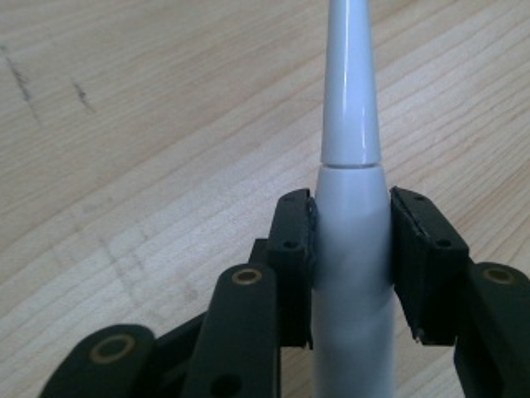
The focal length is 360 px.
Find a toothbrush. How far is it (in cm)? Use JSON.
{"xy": [353, 294], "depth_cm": 9.3}
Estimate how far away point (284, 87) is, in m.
0.167
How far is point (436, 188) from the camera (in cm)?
16.3
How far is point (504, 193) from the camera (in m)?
0.165
